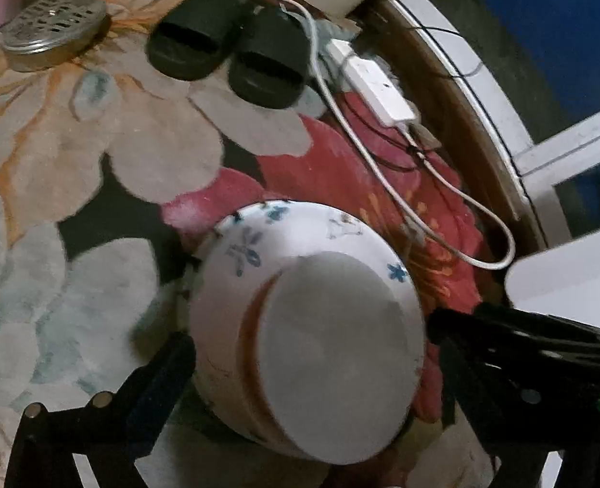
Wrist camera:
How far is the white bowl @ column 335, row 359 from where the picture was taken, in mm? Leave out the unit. 136
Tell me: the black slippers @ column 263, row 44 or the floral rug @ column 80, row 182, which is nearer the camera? floral rug
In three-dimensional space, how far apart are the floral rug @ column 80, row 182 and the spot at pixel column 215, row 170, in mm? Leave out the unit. 123
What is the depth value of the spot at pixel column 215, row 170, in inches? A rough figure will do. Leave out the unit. 10
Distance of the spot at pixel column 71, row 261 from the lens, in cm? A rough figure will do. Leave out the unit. 17
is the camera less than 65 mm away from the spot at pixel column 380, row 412 no
